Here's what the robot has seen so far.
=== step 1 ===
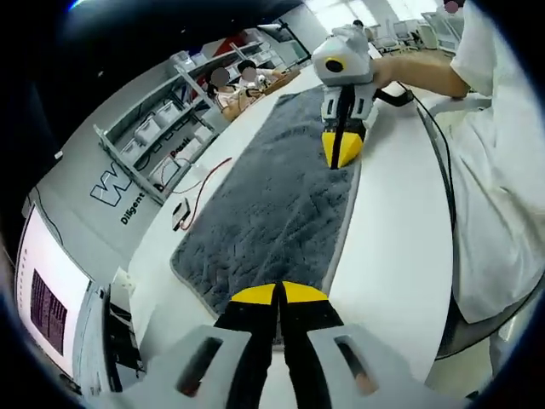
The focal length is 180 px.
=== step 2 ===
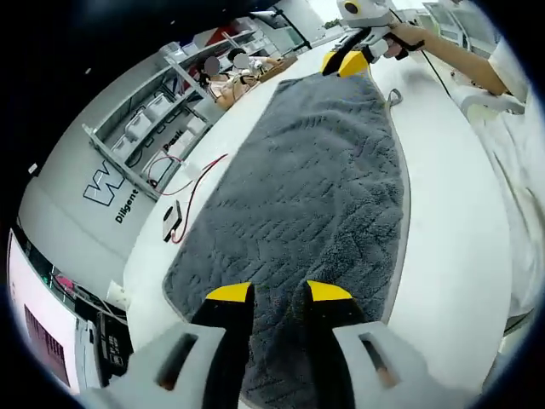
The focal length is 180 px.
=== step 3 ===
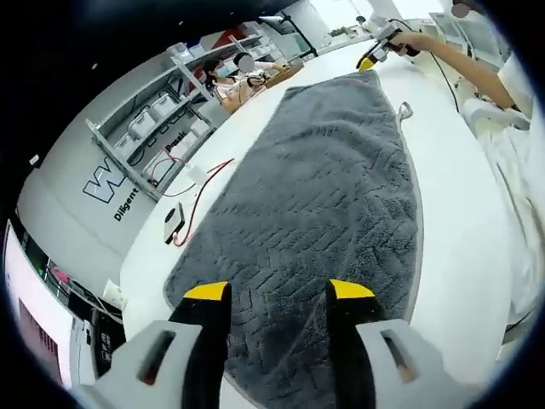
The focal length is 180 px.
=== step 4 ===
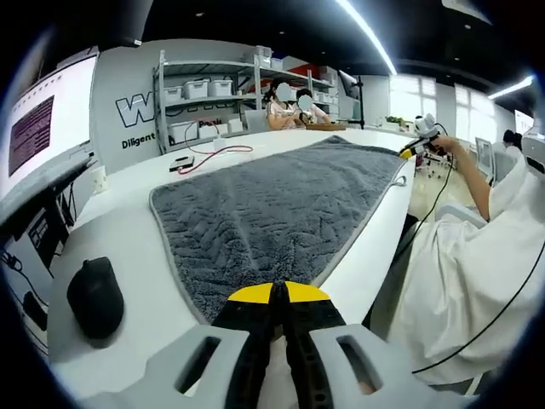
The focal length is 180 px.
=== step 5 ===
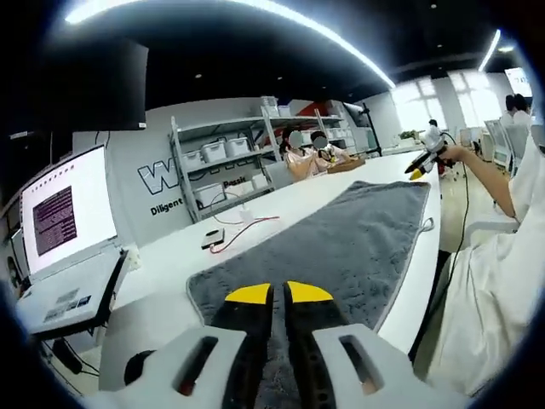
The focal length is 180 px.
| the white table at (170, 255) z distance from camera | 21.9 inches |
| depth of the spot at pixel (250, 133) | 127.5 inches |
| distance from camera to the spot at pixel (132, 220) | 77.9 inches |
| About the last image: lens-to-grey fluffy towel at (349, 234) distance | 13.4 inches |
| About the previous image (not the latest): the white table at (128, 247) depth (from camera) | 6.4 inches |
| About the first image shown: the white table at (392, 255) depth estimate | 4.5 inches |
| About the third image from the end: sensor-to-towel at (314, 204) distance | 7.6 inches |
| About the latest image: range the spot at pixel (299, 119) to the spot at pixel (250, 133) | 40.8 inches |
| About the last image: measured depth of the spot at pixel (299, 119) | 133.0 inches |
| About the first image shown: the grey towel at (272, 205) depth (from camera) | 9.7 inches |
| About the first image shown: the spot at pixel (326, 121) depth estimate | 8.8 inches |
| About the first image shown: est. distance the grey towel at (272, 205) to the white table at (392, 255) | 6.6 inches |
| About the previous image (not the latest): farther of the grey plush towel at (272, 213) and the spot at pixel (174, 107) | the spot at pixel (174, 107) |
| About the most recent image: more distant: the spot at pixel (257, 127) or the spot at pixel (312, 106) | the spot at pixel (312, 106) |
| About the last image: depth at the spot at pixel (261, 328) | 2.5 inches |
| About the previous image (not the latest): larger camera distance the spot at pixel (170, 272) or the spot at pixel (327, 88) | the spot at pixel (327, 88) |
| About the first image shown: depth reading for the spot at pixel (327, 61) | 6.6 inches |
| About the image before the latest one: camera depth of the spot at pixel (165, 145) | 70.3 inches |
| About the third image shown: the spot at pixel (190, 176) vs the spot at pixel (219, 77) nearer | the spot at pixel (190, 176) |
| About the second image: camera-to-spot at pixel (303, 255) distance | 5.9 inches |
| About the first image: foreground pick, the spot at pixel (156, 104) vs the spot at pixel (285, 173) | the spot at pixel (285, 173) |
